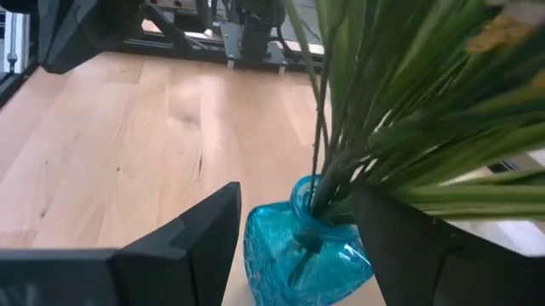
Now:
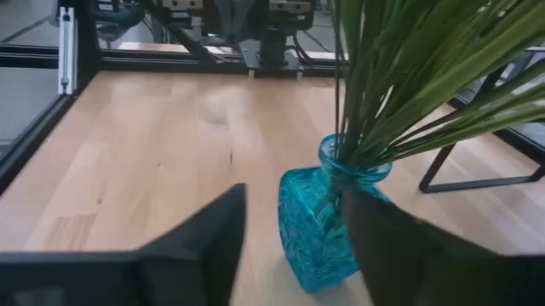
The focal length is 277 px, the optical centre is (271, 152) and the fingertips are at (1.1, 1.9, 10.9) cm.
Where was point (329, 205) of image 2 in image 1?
[294, 252]
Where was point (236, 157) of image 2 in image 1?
[206, 166]
